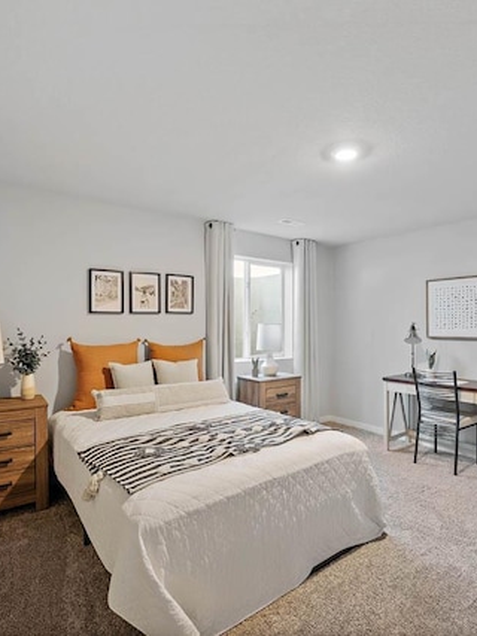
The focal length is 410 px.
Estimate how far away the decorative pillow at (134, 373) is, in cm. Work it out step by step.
Opposite edges: (110, 375), (154, 373)
Real size ≈ 35.6 cm
Apparent size = √((154 − 110)² + (375 − 373)²) = 44 px
Depth = focal length × real size ÷ apparent size = 410 × 35.6 ÷ 44 = 331.7 cm
